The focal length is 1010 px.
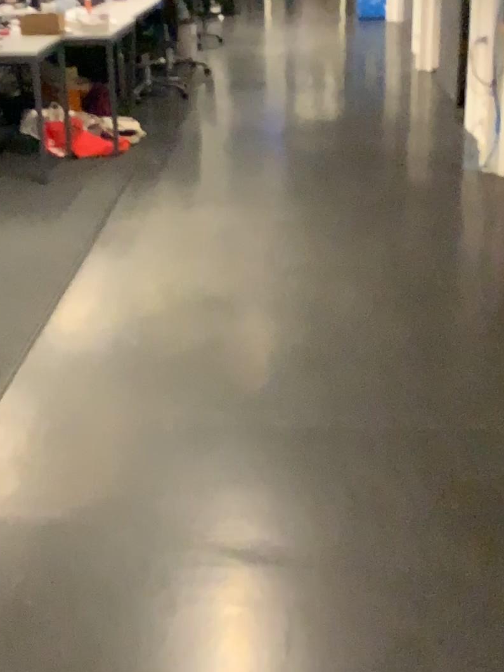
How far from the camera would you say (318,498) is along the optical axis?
2.63 m

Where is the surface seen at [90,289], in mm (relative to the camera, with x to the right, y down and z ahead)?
(-636, -182, 3938)

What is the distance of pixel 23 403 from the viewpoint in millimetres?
3116

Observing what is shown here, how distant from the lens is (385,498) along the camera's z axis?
2623 mm

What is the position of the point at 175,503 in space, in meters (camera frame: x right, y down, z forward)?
(-0.20, 0.43, 2.63)

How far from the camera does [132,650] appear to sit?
214 cm

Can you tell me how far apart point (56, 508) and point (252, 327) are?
1.20m

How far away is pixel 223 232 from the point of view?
450 cm

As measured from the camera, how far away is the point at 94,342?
11.5 ft

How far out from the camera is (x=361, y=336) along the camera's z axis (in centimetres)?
350

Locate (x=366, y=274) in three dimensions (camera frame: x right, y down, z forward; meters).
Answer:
(0.45, -0.24, 4.01)

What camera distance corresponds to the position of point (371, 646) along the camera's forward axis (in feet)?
7.03

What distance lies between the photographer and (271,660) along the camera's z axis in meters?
2.11
